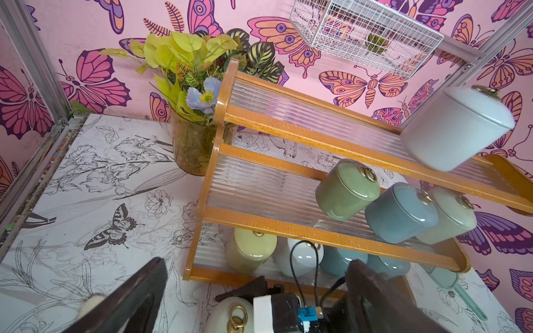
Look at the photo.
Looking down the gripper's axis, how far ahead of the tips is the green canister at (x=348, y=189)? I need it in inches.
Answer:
6.6 in
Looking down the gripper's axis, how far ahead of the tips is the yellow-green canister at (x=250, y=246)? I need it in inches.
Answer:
6.0 in
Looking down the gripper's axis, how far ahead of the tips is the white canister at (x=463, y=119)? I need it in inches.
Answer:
5.5 in
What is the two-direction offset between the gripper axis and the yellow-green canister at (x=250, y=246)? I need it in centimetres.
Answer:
1.2 cm to the left / 16.4 cm down
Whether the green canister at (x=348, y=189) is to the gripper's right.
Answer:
yes
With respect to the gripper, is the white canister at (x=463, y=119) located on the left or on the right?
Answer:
right
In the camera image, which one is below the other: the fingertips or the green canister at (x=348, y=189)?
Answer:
the fingertips
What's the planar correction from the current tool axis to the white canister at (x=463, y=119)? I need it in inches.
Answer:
8.9 in to the right / 1.4 in up
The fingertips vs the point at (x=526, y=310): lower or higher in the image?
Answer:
higher
